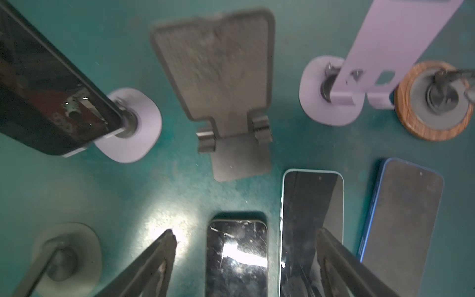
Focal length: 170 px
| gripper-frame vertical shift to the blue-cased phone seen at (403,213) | 7.0 cm down |
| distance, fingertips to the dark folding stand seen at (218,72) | 9.5 cm |
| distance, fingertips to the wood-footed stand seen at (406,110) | 24.7 cm |
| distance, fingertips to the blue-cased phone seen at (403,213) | 21.7 cm |
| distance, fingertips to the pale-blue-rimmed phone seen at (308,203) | 13.1 cm |
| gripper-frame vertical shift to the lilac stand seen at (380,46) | 9.2 cm up |
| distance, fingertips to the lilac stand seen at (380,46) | 16.4 cm |
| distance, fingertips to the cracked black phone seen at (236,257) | 12.5 cm |
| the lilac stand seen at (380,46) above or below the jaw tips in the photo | above |
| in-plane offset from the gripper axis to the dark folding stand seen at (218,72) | 1.4 cm left / 7.8 cm up |
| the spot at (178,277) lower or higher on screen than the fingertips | lower |
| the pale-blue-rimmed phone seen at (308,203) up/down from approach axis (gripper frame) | 6.1 cm down |
